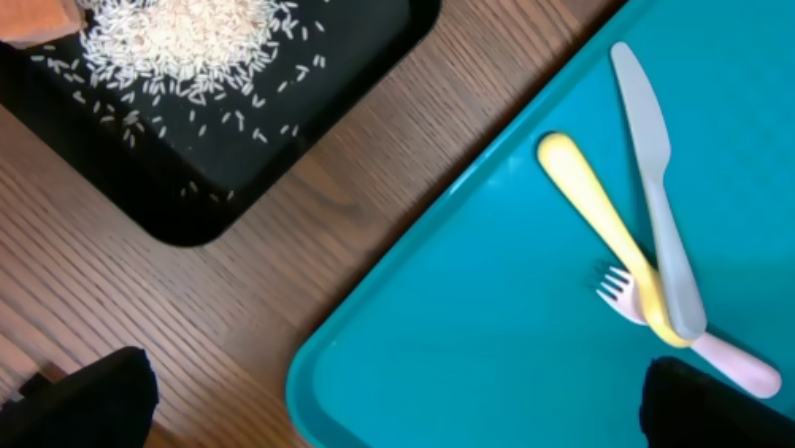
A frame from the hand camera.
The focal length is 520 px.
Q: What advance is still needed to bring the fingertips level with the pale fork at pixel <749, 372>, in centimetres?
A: Still 17.9 centimetres.
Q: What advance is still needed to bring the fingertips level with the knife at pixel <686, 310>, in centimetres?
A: Still 17.9 centimetres.
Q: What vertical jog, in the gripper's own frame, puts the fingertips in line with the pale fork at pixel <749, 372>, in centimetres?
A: You'd move 18.0 centimetres down.
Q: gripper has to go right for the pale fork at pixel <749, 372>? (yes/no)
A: Yes.
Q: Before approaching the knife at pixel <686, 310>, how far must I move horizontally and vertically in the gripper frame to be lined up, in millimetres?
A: You'd move 175 millimetres to the right and 129 millimetres down.
